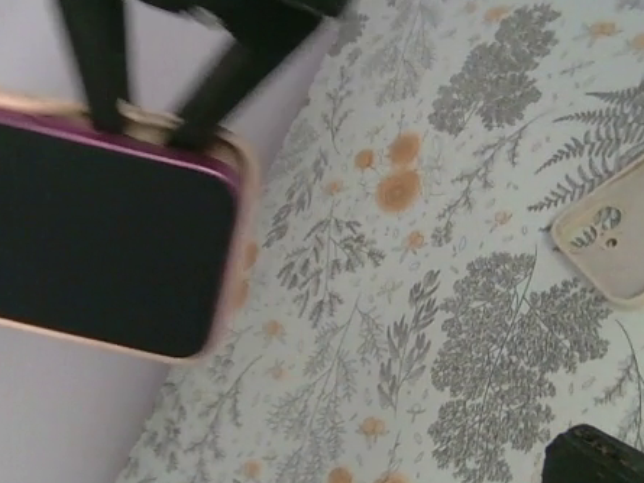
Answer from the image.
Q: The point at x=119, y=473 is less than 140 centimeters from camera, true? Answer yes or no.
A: yes
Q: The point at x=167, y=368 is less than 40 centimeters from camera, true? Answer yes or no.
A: no
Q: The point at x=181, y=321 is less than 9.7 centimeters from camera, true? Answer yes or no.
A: no
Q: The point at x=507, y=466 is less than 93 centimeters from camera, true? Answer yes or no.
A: yes
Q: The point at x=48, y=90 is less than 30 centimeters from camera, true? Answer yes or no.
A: no
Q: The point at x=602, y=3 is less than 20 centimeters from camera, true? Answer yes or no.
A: no
